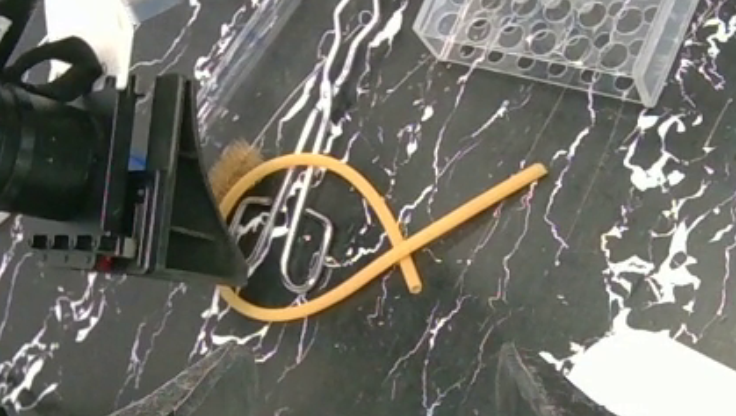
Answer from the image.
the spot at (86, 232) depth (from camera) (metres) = 0.362
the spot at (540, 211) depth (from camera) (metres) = 0.390
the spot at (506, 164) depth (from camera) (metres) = 0.408
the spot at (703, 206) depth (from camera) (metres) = 0.350
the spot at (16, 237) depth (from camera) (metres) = 0.596
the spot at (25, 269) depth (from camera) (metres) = 0.577
